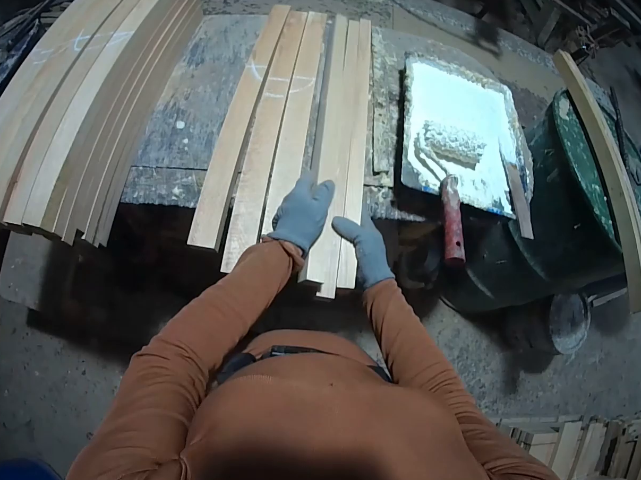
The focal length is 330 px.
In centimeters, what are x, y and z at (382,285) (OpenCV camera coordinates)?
(8.5, 6.3, 44.2)

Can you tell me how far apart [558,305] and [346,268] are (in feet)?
3.732

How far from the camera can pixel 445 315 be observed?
55.37 inches

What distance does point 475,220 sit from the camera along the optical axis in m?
0.578

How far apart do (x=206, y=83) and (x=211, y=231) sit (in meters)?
0.348

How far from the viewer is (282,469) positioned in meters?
0.155

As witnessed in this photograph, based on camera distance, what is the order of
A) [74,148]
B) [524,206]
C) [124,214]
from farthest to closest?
[124,214] → [524,206] → [74,148]

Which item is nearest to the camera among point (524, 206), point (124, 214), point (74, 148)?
point (74, 148)

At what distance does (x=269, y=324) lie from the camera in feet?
4.159

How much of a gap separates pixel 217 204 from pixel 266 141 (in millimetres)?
138

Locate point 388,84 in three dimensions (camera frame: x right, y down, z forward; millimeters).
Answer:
(150, -339, 645)

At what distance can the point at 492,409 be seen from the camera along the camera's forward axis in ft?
4.307

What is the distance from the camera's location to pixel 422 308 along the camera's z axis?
1382 mm

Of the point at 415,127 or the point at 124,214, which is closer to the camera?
the point at 415,127

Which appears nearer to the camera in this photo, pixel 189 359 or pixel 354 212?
pixel 189 359

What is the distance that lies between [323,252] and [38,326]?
5.355 ft

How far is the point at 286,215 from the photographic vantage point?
1.376 feet

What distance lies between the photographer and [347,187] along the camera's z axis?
1.638ft

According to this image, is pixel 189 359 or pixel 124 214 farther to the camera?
pixel 124 214

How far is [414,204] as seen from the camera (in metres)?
0.564

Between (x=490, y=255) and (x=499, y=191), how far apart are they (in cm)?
51.0

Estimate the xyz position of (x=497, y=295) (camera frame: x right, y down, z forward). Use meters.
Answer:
(0.664, 0.208, 1.083)

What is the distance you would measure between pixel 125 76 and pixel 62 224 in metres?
0.269
